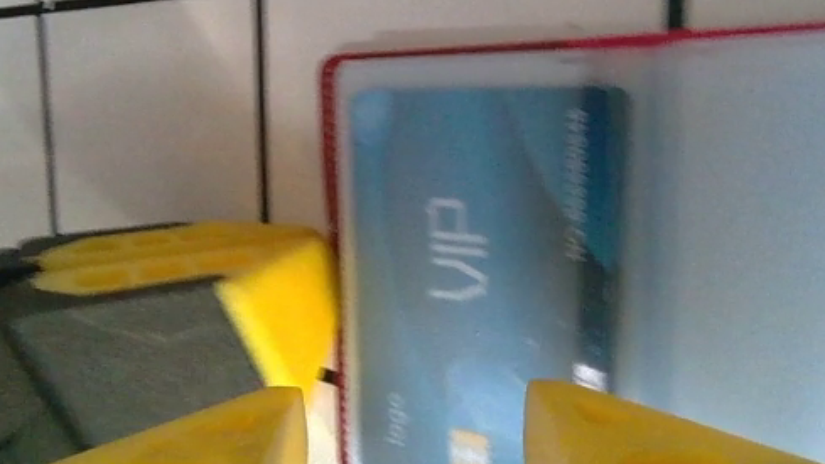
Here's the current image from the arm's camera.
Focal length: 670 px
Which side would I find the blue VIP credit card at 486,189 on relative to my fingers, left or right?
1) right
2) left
1) right
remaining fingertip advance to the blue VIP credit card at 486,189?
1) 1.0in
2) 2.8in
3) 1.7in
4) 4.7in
3) 1.7in
